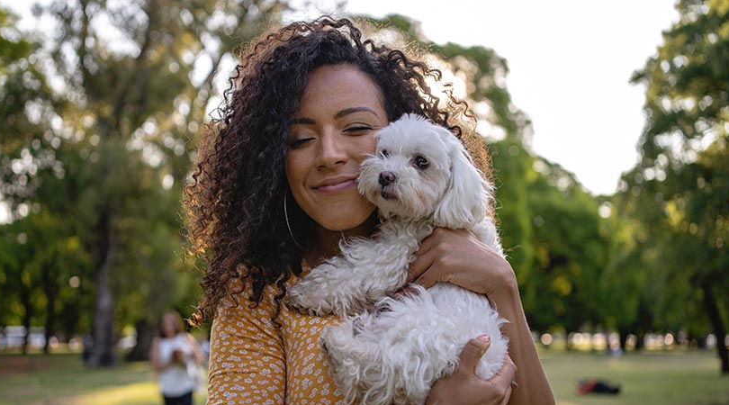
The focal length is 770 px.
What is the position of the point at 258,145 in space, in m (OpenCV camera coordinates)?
(-0.37, -0.20, 2.68)

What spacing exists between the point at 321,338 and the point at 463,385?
451 mm

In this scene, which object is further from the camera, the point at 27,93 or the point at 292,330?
the point at 27,93

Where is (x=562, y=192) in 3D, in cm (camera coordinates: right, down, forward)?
(1478, -77, 5768)

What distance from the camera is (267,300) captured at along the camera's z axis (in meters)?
2.46

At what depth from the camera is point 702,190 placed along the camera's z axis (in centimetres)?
1844

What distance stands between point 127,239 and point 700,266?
67.0ft

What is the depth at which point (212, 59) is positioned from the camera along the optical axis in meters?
28.2

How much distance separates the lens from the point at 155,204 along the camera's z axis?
2732 cm

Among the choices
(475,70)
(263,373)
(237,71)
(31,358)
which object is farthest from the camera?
(31,358)

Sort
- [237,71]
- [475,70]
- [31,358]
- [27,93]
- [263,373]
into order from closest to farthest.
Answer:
[263,373] < [237,71] < [27,93] < [475,70] < [31,358]

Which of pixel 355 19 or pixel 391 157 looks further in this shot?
pixel 355 19

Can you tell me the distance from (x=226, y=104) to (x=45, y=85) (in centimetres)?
2719

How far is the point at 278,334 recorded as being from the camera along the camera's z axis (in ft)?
7.86

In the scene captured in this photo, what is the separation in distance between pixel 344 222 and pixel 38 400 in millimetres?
20005

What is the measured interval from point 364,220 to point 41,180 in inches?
1054

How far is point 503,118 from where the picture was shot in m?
34.3

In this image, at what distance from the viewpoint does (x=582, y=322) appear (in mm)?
57663

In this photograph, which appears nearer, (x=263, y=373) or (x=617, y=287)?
(x=263, y=373)

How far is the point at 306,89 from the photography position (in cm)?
259

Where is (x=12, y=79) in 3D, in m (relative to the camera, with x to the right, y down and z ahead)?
(-12.42, -4.33, 26.99)

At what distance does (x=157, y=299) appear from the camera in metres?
29.6

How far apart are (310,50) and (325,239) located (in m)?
0.69
